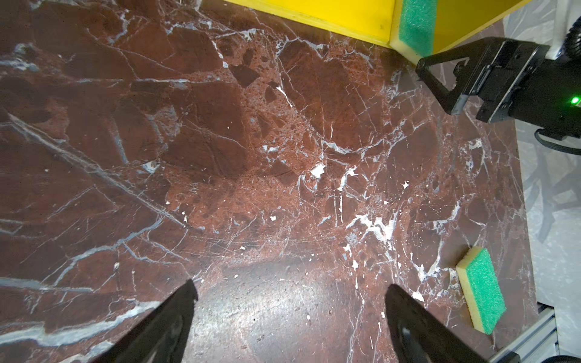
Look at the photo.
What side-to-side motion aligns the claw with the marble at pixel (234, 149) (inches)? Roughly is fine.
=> Best guess: 2 inches left.
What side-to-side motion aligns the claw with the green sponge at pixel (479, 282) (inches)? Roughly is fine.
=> It comes to 13 inches right.
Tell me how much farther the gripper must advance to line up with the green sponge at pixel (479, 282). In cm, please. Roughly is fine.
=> Approximately 17 centimeters.
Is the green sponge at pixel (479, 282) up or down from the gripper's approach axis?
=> Move the gripper down.
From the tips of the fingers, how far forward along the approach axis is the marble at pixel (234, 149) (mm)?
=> 139 millimeters.
